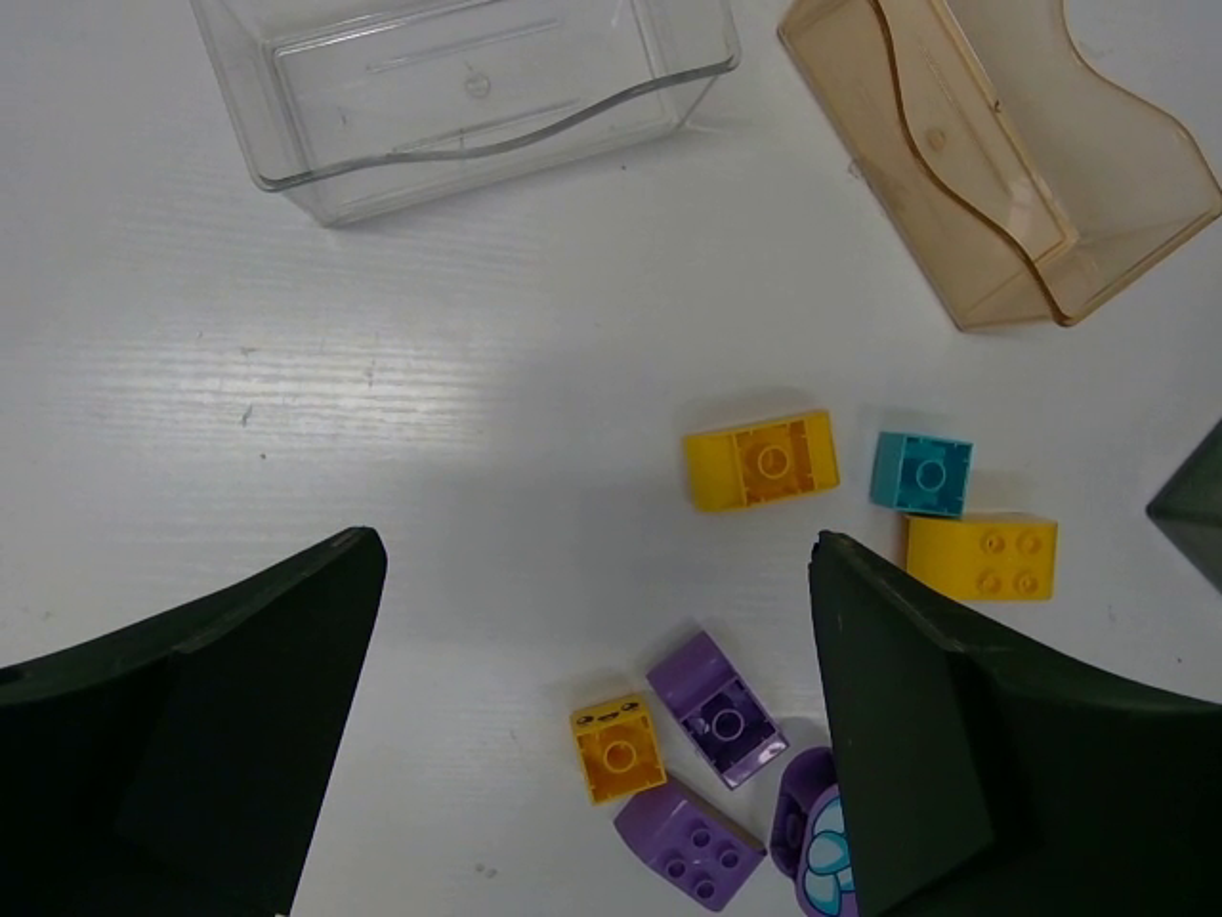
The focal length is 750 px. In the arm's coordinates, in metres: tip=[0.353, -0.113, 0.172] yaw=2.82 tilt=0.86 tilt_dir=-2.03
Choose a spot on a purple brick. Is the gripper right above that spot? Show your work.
Purple brick: pixel (701, 688)
Spot straight below the gripper: (534, 494)
Offset right in the picture ≈ 0.066 m
Offset up in the picture ≈ -0.076 m
Picture right, in the arm's axes = (cos(yaw), sin(yaw)) = (cos(2.82), sin(2.82)) = (-0.949, 0.316)
Picture up, in the arm's axes = (-sin(yaw), cos(yaw)) = (-0.316, -0.949)
Move = offset right · picture right + offset up · picture up = 0.066 · (-0.949, 0.316) + (-0.076) · (-0.316, -0.949) = (-0.039, 0.093) m
New position = tip + move = (0.353, -0.113) + (-0.039, 0.093) = (0.314, -0.020) m
Length of the move = √((-0.039)² + 0.093²) = 0.101 m
Lined up (within 0.02 m)? 0.101 ≥ 0.02, so no
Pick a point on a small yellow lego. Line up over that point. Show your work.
Small yellow lego: pixel (778, 459)
Spot straight below the gripper: (534, 494)
Offset right in the picture ≈ 0.097 m
Offset up in the picture ≈ 0.016 m
Picture right, in the arm's axes = (cos(yaw), sin(yaw)) = (cos(2.82), sin(2.82)) = (-0.949, 0.316)
Picture up, in the arm's axes = (-sin(yaw), cos(yaw)) = (-0.316, -0.949)
Move = offset right · picture right + offset up · picture up = 0.097 · (-0.949, 0.316) + 0.016 · (-0.316, -0.949) = (-0.097, 0.015) m
New position = tip + move = (0.353, -0.113) + (-0.097, 0.015) = (0.256, -0.098) m
Length of the move = √((-0.097)² + 0.015²) = 0.098 m
Lined up already (within 0.02 m)? 0.098 ≥ 0.02, so no
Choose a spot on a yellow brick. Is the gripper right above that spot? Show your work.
Yellow brick: pixel (613, 734)
Spot straight below the gripper: (534, 494)
Offset right in the picture ≈ 0.031 m
Offset up in the picture ≈ -0.094 m
Picture right, in the arm's axes = (cos(yaw), sin(yaw)) = (cos(2.82), sin(2.82)) = (-0.949, 0.316)
Picture up, in the arm's axes = (-sin(yaw), cos(yaw)) = (-0.316, -0.949)
Move = offset right · picture right + offset up · picture up = 0.031 · (-0.949, 0.316) + (-0.094) · (-0.316, -0.949) = (0.000, 0.099) m
New position = tip + move = (0.353, -0.113) + (0.000, 0.099) = (0.353, -0.014) m
Length of the move = √(0.000² + 0.099²) = 0.099 m
Lined up (within 0.02 m)? 0.099 ≥ 0.02, so no
